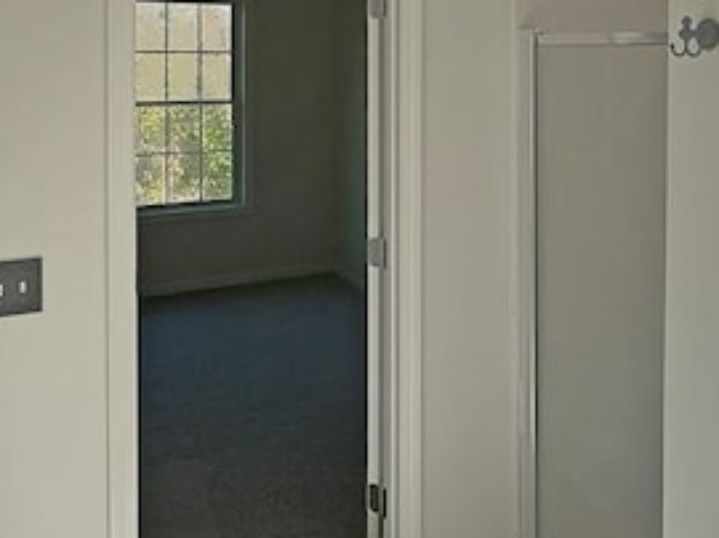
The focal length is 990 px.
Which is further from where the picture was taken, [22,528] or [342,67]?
[342,67]

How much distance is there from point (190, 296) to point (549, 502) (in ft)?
15.0

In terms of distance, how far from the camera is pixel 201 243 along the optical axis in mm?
7200

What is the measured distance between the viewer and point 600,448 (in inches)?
107

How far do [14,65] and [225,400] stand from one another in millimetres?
2951

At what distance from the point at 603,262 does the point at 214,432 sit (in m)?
2.40

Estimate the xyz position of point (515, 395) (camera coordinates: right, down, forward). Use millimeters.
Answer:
(479, 385, 2977)

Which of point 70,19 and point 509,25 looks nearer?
point 70,19

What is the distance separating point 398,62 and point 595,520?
1388 millimetres

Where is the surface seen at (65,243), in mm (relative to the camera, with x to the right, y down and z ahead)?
(-651, -57, 2312)

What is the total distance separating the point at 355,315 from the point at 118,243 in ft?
14.0

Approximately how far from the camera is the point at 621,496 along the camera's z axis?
2633 millimetres

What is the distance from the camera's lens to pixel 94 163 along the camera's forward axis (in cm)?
232

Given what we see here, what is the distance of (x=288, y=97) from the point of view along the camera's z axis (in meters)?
7.25

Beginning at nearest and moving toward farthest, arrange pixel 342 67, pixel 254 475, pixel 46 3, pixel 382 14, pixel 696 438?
pixel 696 438, pixel 46 3, pixel 382 14, pixel 254 475, pixel 342 67

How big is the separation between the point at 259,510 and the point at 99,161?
181cm

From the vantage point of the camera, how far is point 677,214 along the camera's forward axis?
1.84 m

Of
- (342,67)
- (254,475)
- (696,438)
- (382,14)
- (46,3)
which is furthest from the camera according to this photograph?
(342,67)

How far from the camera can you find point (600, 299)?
268 centimetres

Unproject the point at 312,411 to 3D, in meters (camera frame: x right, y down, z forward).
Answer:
(-0.21, 0.68, 4.78)

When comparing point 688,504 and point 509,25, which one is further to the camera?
point 509,25

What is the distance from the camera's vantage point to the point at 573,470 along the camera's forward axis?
284 centimetres

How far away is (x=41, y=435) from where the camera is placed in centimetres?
235
